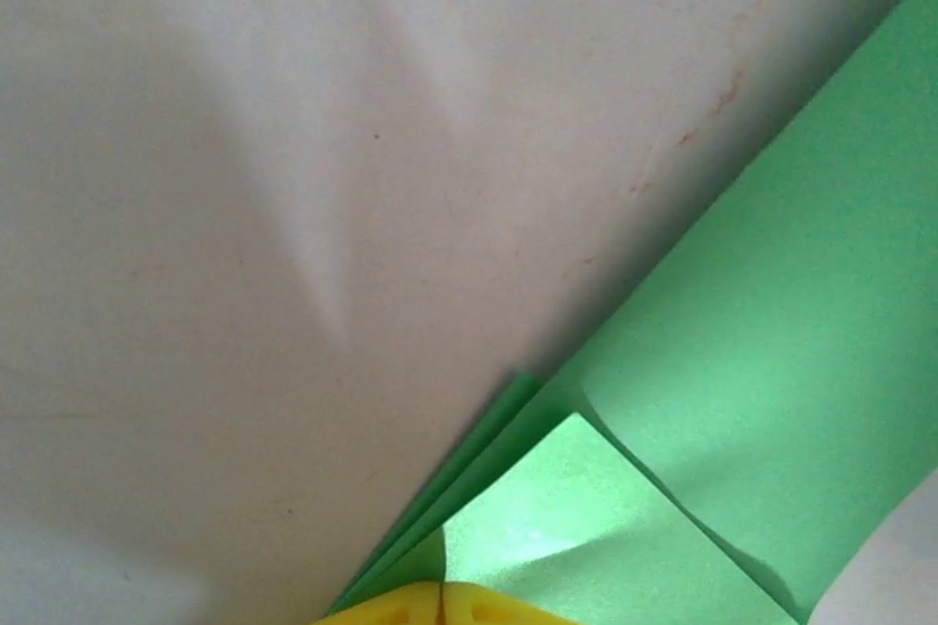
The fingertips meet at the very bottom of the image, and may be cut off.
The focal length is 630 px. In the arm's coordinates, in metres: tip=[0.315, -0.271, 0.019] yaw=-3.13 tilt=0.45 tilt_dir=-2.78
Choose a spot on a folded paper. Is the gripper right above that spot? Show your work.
Folded paper: at (748, 382)
Spot straight below the gripper: (438, 610)
Error right in the image ≈ 0.054 m
Error up in the image ≈ 0.029 m
Image right, in the arm's axes = (cos(yaw), sin(yaw)) = (cos(-3.13), sin(-3.13)) = (-1.000, -0.012)
Image up, in the arm's axes = (-sin(yaw), cos(yaw)) = (0.012, -1.000)
Move = error right × image right + error up × image up = 0.054 × (-1.000, -0.012) + 0.029 × (0.012, -1.000) = (-0.054, -0.030) m
Target = tip + move = (0.315, -0.271) + (-0.054, -0.030) = (0.261, -0.301) m
Distance to move = √((-0.054)² + (-0.030)²) = 0.062 m
Lined up (within 0.02 m)? 0.062 ≥ 0.02, so no
